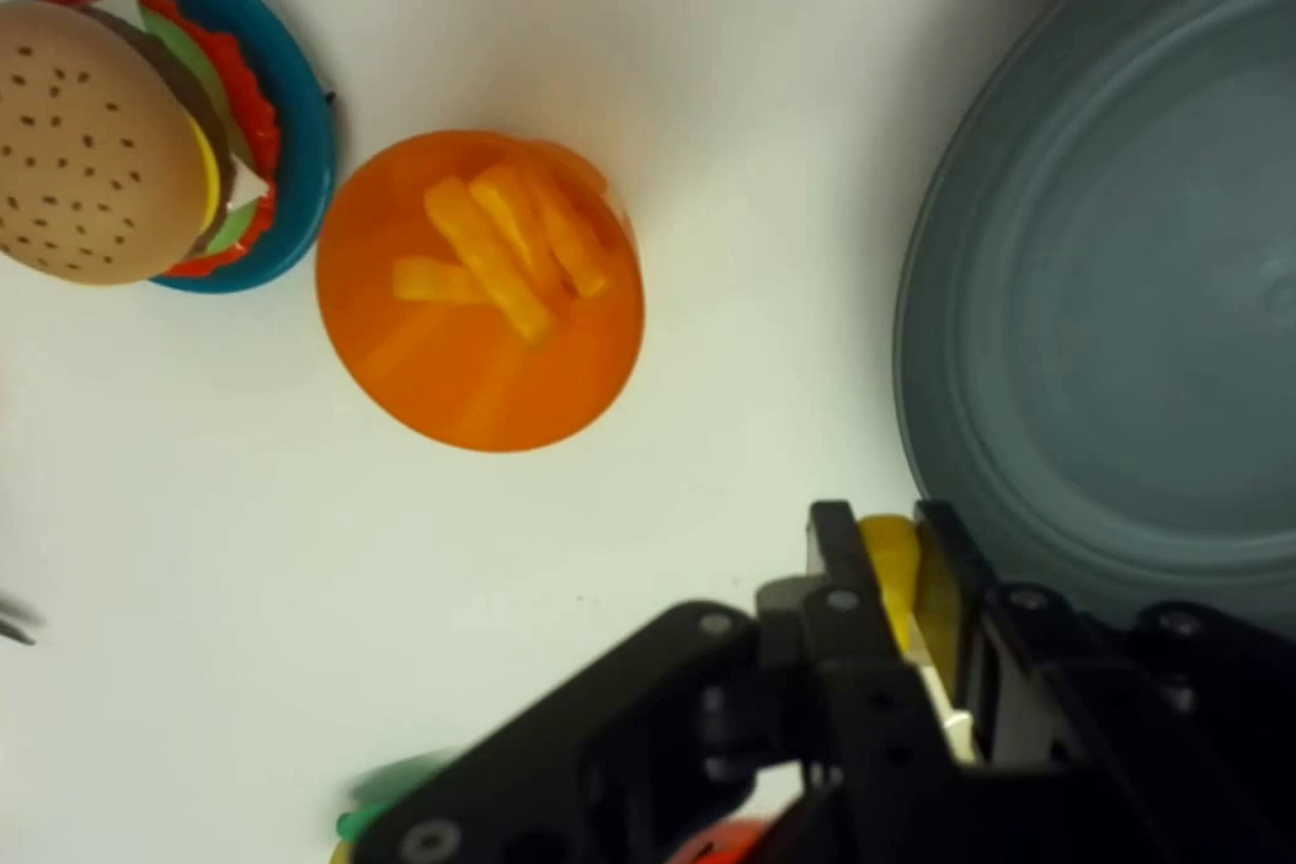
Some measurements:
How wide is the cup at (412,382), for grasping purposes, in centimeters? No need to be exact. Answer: 8
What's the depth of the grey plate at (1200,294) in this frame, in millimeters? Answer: 288
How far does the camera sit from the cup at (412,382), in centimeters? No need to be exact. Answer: 24
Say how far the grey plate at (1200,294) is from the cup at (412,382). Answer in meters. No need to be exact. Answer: 0.24
